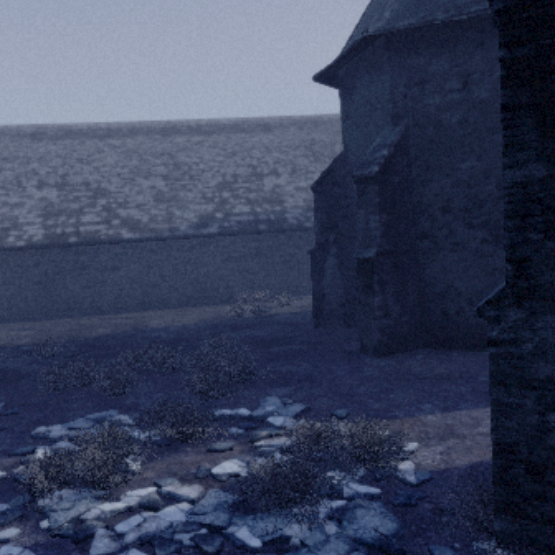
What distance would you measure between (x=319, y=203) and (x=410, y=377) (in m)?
6.23

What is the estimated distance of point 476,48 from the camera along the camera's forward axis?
11.5 m

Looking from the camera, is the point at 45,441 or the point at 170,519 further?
the point at 45,441

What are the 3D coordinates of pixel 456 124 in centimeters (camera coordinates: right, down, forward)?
(388, -344, 1191)

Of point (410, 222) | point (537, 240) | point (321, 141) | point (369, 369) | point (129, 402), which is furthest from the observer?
point (321, 141)

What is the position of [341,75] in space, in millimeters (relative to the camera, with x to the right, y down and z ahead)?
(1755, -5838, 14857)

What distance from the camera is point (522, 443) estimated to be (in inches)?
198

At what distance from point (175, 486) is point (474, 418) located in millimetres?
4611

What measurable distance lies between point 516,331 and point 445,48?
8.98m

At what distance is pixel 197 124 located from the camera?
27750 millimetres

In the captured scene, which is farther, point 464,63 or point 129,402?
point 464,63

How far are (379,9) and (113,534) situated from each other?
42.9 feet

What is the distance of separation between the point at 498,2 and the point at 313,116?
25977mm

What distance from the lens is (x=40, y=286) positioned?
804 inches

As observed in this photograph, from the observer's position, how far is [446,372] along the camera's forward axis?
10.9 meters

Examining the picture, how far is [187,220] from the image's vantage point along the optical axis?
2231cm

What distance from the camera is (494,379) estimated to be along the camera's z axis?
5049 millimetres

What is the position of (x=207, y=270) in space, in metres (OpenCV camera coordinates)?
(-3.08, -0.41, 22.28)

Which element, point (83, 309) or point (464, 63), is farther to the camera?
point (83, 309)

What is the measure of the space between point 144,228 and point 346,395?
14.2 meters

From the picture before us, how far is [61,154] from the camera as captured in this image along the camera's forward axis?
80.1 feet

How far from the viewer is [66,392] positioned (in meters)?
10.4

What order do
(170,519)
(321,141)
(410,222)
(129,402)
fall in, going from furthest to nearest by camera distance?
(321,141) → (410,222) → (129,402) → (170,519)
